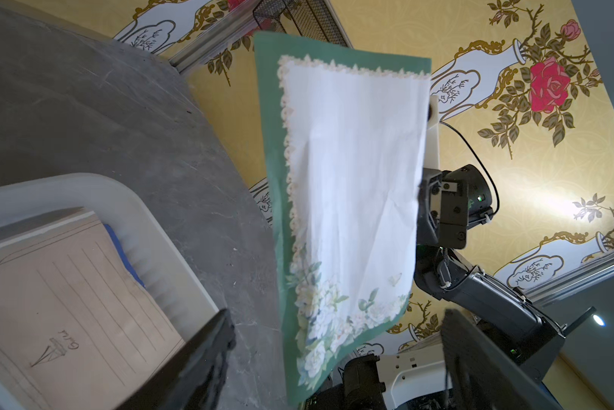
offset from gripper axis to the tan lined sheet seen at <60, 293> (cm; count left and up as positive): [+24.8, -10.2]
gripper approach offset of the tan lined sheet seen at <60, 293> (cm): 9.8
